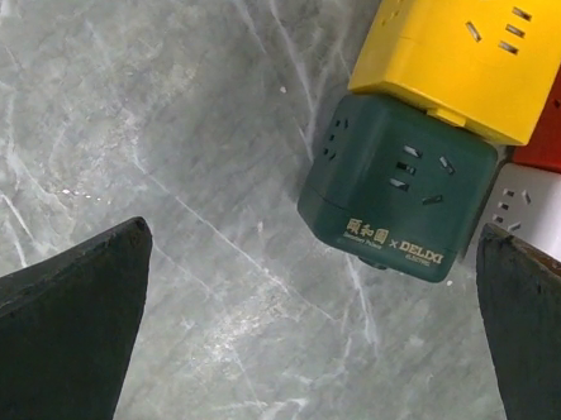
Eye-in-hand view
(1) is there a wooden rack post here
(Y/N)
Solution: N.
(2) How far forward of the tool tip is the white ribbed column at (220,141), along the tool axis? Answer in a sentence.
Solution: I can't find the white ribbed column in this picture.
(3) Give a pixel on a green cube, and its distance along the optical axis in m.
Solution: (398,186), 0.195 m
(4) Locate the yellow cube and estimate the distance from the camera (m).
Solution: (467,32), 0.184 m
